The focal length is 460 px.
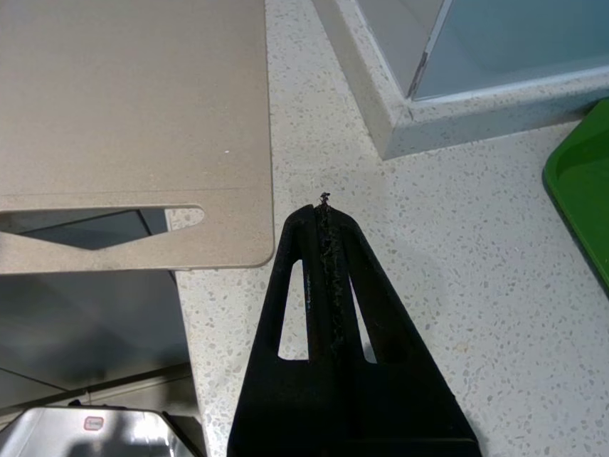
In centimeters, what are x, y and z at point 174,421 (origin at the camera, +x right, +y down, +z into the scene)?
(-24.5, 36.4, 84.5)

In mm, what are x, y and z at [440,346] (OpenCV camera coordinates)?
(85, 75, 297)

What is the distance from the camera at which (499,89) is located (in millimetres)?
350

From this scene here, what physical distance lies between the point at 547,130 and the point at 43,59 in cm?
43.0

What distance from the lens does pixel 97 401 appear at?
99.2cm

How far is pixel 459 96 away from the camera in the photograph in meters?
0.34

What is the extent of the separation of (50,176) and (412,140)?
0.27 m

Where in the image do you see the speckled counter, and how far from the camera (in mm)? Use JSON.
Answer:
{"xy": [445, 278], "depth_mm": 320}

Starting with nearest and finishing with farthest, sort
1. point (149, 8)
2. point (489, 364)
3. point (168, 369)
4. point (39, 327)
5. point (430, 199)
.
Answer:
point (489, 364)
point (430, 199)
point (149, 8)
point (39, 327)
point (168, 369)

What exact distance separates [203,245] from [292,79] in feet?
0.56

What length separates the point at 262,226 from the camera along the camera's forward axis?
0.33 meters

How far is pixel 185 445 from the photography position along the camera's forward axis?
2.583 feet

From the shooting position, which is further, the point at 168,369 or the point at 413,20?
the point at 168,369

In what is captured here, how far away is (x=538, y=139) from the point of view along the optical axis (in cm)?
38.4

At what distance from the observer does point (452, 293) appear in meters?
0.32

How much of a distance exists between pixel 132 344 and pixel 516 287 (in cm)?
62.1

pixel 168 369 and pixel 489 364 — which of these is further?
pixel 168 369

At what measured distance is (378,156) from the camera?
0.36 m
